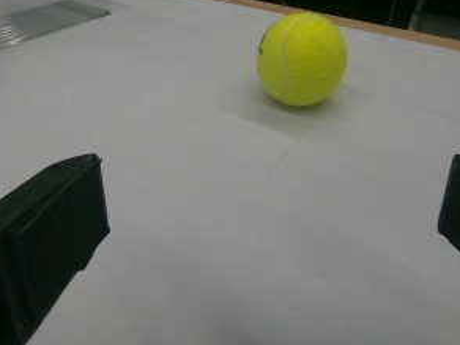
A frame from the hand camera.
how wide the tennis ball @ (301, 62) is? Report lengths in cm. approx. 6.0cm
